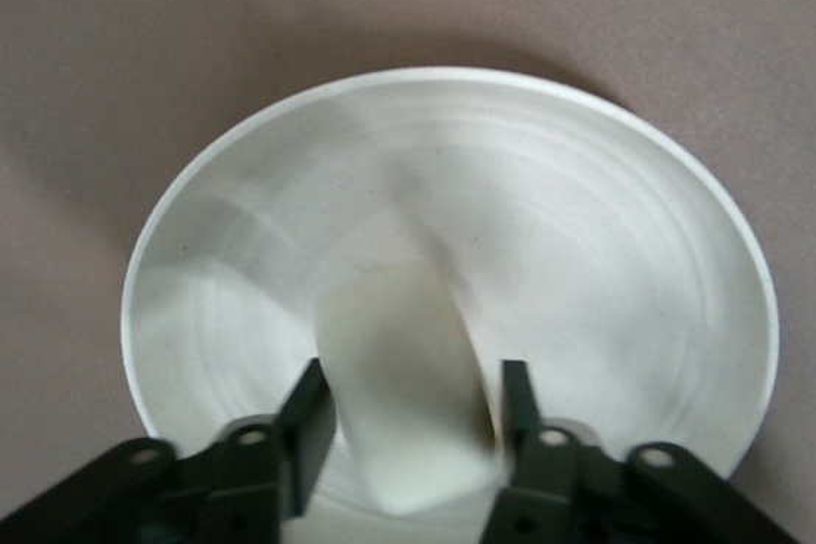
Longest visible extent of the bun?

67 millimeters.

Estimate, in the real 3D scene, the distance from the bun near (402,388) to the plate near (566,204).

69 millimeters.

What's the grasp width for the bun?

39 millimeters.

